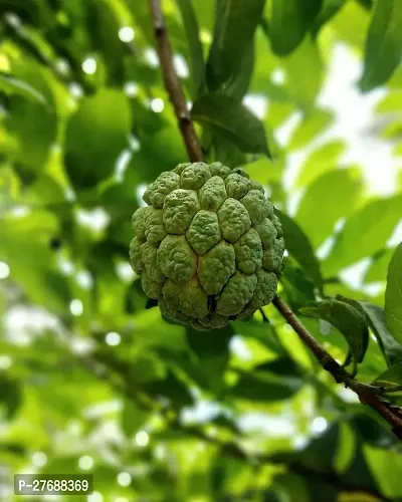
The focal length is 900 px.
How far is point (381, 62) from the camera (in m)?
0.539
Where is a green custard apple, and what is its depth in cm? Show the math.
Location: (206, 245)
Opposite edges: (188, 165), (224, 325)
Apparent size = √((224 − 188)² + (325 − 165)²) = 164 px
Real size ≈ 7.8 cm
Depth = focal length × real size ÷ apparent size = 900 × 7.8 ÷ 164 = 42.8 cm
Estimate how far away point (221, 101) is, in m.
0.501
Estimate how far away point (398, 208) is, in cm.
57.5
